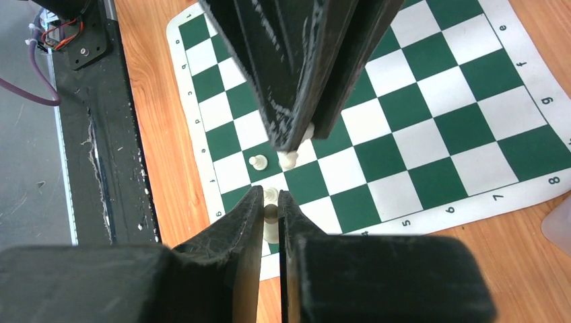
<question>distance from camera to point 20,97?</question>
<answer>0.439 metres.</answer>
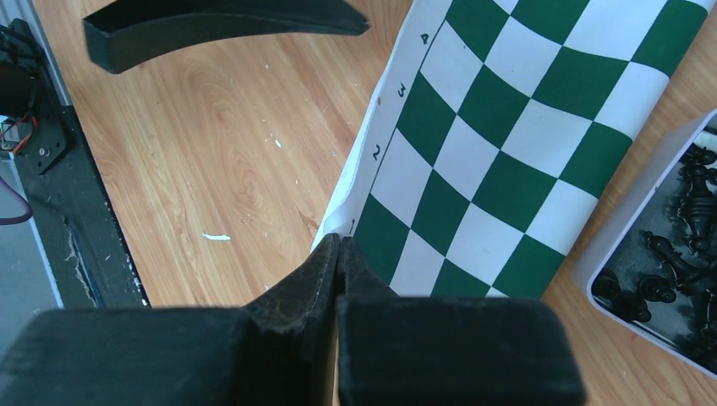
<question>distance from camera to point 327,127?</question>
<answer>0.295 metres.</answer>
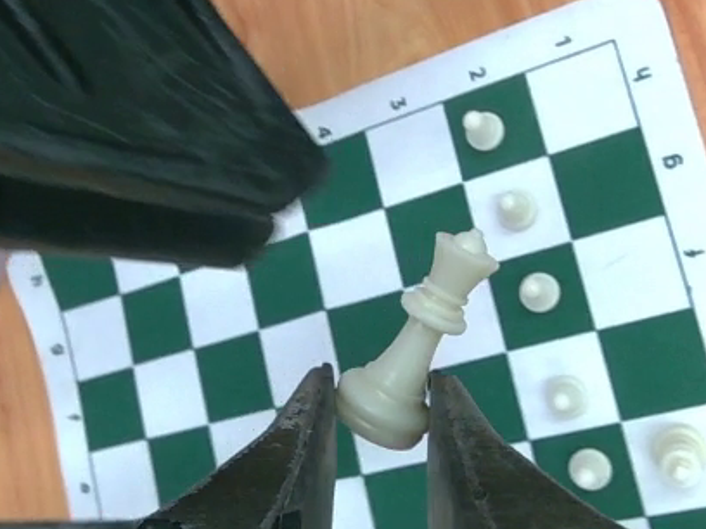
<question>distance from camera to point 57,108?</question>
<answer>0.103 metres.</answer>
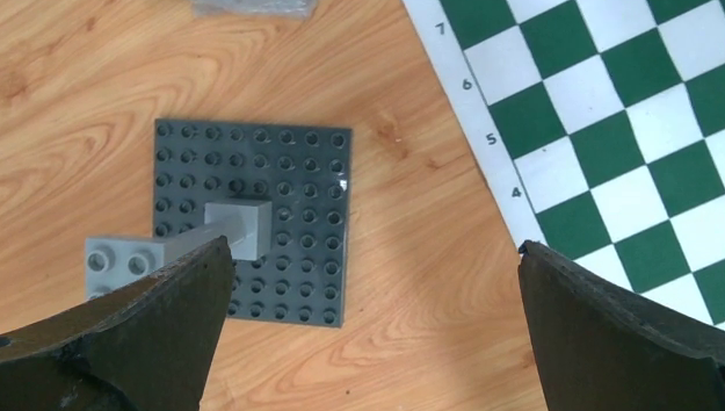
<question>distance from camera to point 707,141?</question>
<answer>0.294 metres.</answer>
